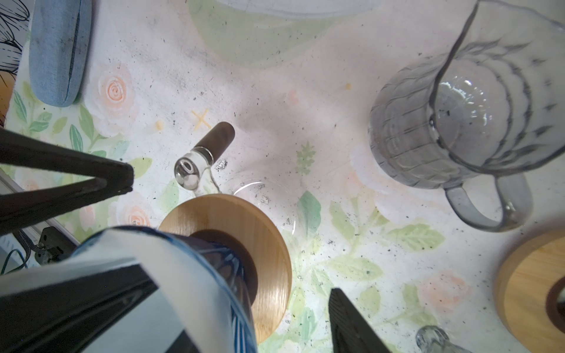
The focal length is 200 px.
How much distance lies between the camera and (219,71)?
24.0 cm

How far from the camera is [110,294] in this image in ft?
0.215

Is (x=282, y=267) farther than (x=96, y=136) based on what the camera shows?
No

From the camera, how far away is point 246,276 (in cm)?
12.5

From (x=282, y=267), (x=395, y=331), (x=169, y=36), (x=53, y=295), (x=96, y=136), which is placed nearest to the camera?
(x=53, y=295)

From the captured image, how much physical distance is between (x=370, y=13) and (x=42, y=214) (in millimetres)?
289

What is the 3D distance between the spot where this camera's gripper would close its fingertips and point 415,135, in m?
0.138

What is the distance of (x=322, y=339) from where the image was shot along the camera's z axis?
25.0 centimetres

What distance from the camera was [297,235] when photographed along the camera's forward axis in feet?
0.793

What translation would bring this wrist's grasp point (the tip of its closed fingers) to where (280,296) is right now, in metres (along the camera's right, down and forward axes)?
(0.003, 0.012, 0.028)

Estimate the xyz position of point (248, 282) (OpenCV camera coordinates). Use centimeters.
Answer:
(-1.8, 5.6, 12.5)

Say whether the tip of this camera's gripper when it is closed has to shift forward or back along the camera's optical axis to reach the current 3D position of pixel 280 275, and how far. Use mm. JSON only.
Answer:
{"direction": "forward", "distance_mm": 25}

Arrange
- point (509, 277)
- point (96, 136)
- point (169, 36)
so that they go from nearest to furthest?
point (509, 277) < point (169, 36) < point (96, 136)

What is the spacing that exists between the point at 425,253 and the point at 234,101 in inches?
10.56

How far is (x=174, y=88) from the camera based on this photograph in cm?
25.5

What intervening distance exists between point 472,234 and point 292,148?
0.202 m

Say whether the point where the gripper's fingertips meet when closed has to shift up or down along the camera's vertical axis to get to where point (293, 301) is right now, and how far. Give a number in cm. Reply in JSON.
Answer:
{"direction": "down", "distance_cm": 8.6}

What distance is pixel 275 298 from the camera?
12.3cm

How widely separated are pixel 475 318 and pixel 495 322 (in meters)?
0.018

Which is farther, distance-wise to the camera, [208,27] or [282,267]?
[208,27]

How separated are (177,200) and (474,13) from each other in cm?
31.6

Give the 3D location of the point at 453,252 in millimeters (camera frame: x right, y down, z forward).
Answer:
(184, 64, 206)

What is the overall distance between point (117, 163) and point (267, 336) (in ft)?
0.425

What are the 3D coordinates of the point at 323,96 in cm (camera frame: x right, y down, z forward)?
(5.1, -9.2, 21.6)

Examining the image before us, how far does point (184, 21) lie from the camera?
24.2cm

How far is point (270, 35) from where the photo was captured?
22.2 cm

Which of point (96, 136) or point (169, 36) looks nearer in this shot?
point (169, 36)
